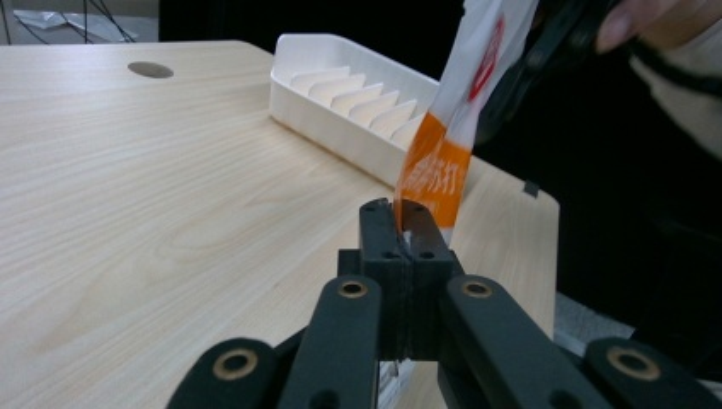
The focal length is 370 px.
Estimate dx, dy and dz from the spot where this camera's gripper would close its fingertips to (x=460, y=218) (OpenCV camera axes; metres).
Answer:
(0.096, 0.009, 0.277)

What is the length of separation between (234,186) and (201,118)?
4.76 inches

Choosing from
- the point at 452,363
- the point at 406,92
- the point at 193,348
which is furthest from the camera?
the point at 406,92

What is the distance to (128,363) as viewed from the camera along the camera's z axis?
179mm

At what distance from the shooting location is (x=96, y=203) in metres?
0.252

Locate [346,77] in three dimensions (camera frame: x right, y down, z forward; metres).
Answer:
(-0.016, -0.157, 0.458)

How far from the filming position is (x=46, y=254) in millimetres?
211

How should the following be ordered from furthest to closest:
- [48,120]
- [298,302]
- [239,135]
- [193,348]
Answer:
1. [239,135]
2. [48,120]
3. [298,302]
4. [193,348]

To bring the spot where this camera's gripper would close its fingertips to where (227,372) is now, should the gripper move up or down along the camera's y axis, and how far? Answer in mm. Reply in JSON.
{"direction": "down", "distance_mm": 19}

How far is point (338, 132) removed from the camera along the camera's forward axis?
38.9cm

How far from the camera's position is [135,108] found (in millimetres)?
365

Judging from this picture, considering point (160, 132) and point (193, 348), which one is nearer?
point (193, 348)

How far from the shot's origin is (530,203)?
18.93 inches

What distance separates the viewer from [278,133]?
16.26 inches

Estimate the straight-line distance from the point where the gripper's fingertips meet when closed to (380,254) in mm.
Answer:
31

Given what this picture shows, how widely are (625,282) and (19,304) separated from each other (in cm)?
131.2

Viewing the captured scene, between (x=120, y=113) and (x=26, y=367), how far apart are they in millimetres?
256

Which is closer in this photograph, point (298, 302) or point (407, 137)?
point (298, 302)

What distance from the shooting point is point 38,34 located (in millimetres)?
1512

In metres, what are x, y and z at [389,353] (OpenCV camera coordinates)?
(0.007, 0.033, 0.082)

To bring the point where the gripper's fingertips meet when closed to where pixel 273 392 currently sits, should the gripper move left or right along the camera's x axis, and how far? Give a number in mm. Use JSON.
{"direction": "left", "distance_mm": 23}

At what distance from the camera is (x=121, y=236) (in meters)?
0.238

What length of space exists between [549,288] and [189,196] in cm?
32.2

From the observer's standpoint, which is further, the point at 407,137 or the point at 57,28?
the point at 57,28

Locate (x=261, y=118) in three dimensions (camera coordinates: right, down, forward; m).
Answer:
(-0.114, -0.100, 0.431)

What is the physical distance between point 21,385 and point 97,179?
0.506ft

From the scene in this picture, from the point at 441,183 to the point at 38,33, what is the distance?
207.4cm
